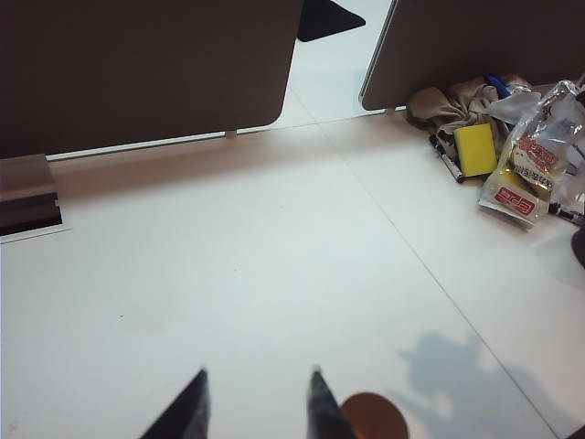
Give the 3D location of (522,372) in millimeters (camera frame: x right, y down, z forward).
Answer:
(325, 223, 611)

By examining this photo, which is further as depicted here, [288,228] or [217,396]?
[288,228]

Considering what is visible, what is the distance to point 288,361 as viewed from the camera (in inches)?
21.86

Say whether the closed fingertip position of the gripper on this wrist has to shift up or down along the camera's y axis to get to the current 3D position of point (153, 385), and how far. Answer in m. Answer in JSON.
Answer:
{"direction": "down", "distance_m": 0.161}

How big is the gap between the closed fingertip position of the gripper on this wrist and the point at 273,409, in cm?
46.1

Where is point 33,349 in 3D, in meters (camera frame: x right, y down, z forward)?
(-0.323, 0.156, 0.504)

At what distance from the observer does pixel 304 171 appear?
0.81 m

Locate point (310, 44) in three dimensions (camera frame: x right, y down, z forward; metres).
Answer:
(0.028, -0.496, 1.171)

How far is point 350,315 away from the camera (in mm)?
619

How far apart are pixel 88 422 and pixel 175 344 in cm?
12.4

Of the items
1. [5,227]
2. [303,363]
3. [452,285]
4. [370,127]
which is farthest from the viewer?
[370,127]

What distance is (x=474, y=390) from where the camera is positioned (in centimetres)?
57.8

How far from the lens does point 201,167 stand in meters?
0.76

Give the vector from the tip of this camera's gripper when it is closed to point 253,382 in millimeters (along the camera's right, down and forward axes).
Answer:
(-50, 168, 433)

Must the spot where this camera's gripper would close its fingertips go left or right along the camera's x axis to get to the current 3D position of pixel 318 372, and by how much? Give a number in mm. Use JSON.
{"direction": "right", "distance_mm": 33}

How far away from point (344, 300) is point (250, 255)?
162mm

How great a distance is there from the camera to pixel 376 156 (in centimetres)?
88.9

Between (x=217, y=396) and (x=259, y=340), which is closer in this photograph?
(x=217, y=396)

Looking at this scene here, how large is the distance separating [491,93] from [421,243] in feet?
1.37

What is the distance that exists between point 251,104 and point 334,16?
28.26 inches

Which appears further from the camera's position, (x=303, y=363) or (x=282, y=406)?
(x=303, y=363)

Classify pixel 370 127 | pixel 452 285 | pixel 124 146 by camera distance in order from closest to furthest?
pixel 452 285, pixel 124 146, pixel 370 127

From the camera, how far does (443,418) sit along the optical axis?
1.786ft

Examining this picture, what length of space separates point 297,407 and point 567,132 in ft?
2.43

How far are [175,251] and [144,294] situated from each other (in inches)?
3.23

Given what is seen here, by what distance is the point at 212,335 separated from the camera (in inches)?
21.98

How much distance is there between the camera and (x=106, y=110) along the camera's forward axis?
2.153 feet
